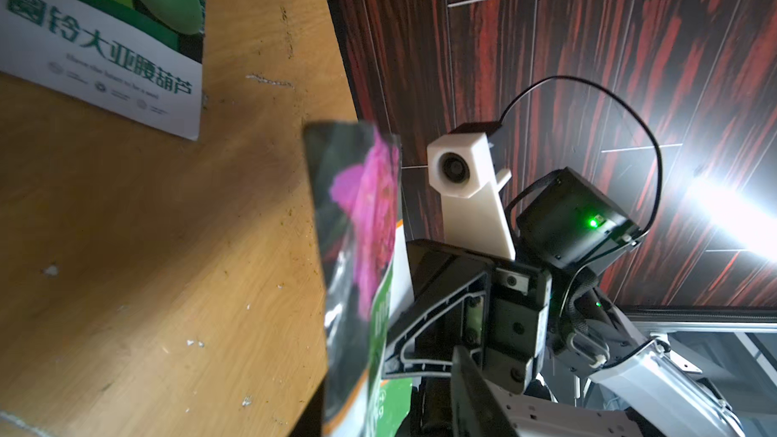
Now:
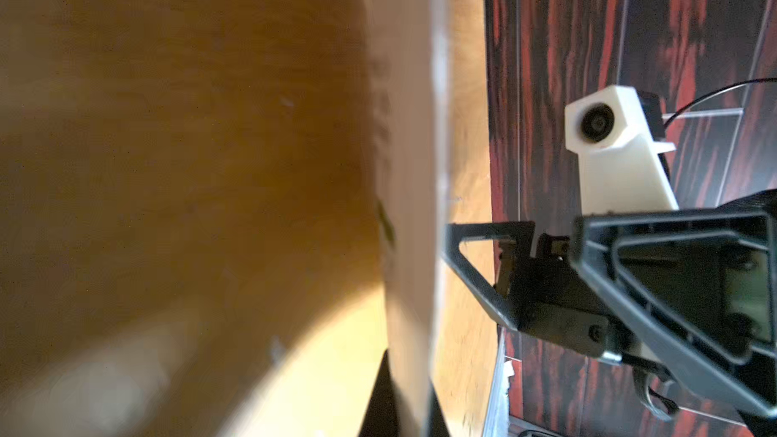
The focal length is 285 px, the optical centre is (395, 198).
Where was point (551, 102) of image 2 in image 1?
out of view
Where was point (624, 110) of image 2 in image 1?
moved
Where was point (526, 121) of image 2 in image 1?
[374, 13]
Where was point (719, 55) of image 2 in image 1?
out of view
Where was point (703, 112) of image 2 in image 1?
out of view
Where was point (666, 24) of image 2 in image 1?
out of view
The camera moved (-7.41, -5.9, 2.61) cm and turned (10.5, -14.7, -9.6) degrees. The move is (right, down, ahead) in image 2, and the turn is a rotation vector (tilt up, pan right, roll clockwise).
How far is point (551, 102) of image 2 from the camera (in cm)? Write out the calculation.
In image 1: out of view, so can't triangulate
Depth by eye ≈ 38.4 cm
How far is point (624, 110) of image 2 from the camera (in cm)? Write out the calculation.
In image 1: it moved, so can't triangulate
Depth by eye ≈ 14.6 cm
